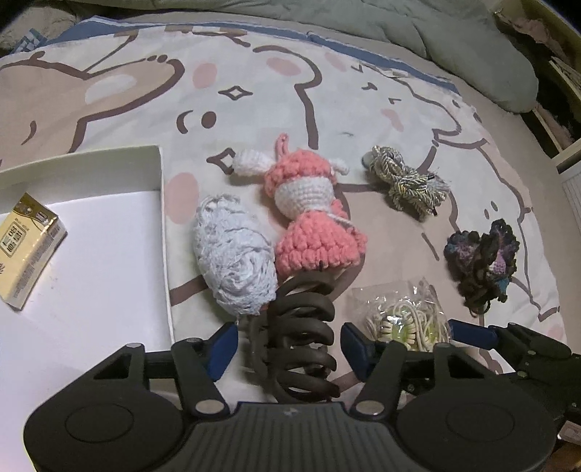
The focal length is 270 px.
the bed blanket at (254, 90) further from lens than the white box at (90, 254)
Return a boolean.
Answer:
true
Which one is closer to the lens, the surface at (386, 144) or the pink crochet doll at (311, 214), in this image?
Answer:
the pink crochet doll at (311, 214)
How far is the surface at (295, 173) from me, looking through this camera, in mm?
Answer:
187 millimeters
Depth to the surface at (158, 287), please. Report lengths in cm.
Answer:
16.7 centimeters
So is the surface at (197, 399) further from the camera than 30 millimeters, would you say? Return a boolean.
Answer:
true
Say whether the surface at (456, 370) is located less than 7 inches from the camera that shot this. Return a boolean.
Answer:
true
